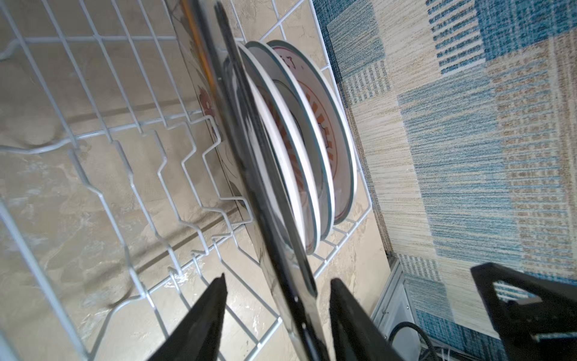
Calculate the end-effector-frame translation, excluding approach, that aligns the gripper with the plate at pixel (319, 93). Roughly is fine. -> 31 mm right and 71 mm up in the gripper frame.
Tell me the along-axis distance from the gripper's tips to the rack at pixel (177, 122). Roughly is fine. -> 189 mm or so.
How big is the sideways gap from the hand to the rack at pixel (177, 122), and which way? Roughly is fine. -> Estimate: 126 mm left.
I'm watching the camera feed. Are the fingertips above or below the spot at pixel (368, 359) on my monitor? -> The fingertips appear above the spot at pixel (368, 359) in the photo.
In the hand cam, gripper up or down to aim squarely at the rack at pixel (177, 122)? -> Nudge it up.
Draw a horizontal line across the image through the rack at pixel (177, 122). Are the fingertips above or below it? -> The fingertips appear below the rack at pixel (177, 122) in the image.
